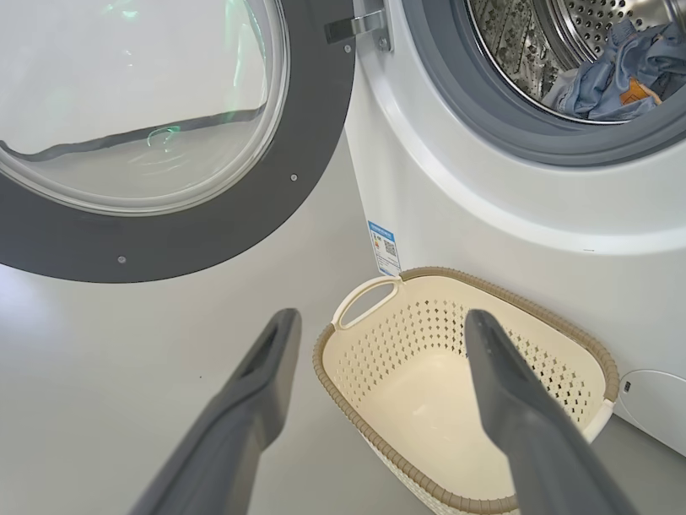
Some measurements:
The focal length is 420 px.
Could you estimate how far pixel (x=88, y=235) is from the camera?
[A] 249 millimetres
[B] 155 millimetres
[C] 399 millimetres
C
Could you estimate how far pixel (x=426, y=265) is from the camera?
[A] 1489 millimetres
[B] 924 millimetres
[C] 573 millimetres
C
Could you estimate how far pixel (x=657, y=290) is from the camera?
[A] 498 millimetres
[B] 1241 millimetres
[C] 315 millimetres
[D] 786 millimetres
C
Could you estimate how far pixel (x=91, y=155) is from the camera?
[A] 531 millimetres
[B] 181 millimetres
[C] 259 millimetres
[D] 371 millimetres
D
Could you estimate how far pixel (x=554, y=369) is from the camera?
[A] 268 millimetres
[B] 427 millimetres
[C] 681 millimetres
B
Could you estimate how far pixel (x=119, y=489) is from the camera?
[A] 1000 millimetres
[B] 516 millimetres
B
